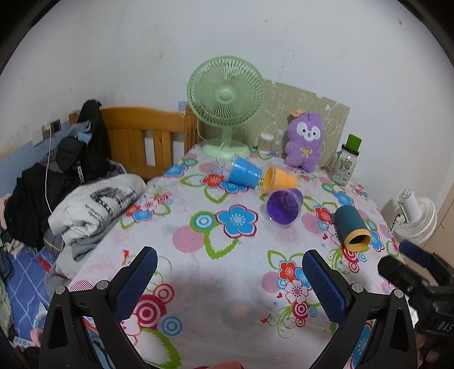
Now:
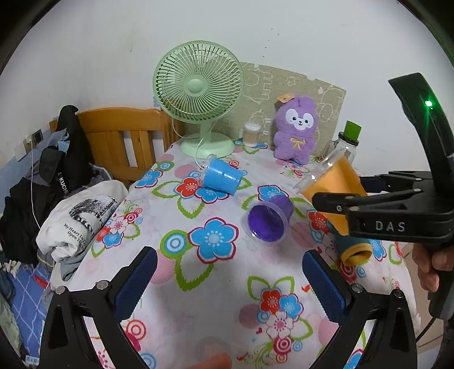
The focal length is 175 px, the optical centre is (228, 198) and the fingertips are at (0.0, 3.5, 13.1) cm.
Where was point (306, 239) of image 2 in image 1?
[313, 226]
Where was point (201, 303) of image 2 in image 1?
[228, 269]
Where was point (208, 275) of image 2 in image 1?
[233, 247]
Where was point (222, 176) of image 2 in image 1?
[246, 172]
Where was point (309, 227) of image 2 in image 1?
[316, 218]
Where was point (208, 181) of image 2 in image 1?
[232, 175]
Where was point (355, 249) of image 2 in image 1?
[357, 233]
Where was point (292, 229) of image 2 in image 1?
[302, 218]
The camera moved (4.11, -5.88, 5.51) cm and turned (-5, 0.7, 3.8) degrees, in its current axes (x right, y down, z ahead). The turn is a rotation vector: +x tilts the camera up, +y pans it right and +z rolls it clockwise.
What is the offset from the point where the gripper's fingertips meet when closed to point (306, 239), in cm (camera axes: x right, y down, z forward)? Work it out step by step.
Same point in image 1: (313, 226)
Lens distortion: small
With the camera's turn undone = (313, 226) rotated by (5, -0.7, -3.8) degrees = (311, 205)
Disparity in y = 205 - 239 = -34 px
Pixels from centre = 205 - 198 = 7 px
Depth = (focal length * move down - pixels from centre * move ahead) / disparity = (175 * (-5.88) - 7 * 5.51) / (-34) = (-1029 - 38.57) / (-34) = -1067.57 / (-34) = 31.4 cm
Right of the camera: about 15.3 cm
Down from the camera: about 8.1 cm
Offset = (right, down, depth) - fingertips = (15.3, 8.1, 31.4) - (0.0, 3.5, 13.1) = (15.3, 4.6, 18.3) cm
Between the fingers? no
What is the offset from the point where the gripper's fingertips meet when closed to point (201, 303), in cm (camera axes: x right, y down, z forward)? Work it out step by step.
Same point in image 1: (228, 269)
Lens distortion: too large to triangulate
Depth by eye: about 21.0 cm
Right of the camera: about -3.9 cm
Down from the camera: about 14.7 cm
Offset = (right, down, depth) - fingertips = (-3.9, 14.7, 21.0) - (0.0, 3.5, 13.1) = (-3.9, 11.2, 7.9) cm
Between the fingers? no
